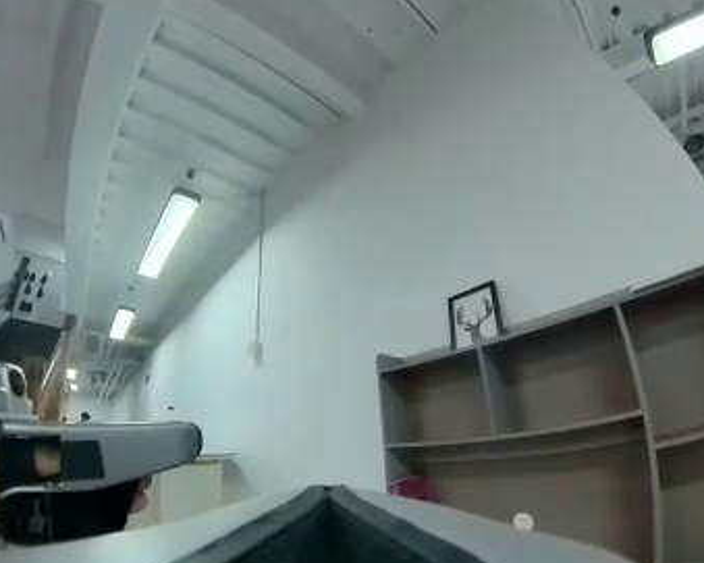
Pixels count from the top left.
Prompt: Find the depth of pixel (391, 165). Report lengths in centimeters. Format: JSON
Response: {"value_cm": 134.9}

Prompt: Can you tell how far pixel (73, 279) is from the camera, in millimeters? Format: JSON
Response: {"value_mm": 2647}

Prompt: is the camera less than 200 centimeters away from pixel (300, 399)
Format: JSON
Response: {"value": true}

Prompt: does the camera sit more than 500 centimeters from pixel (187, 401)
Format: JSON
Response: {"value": false}

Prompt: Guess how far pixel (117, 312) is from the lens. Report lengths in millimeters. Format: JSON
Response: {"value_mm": 3144}

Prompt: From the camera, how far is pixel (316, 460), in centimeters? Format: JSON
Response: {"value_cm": 112.6}

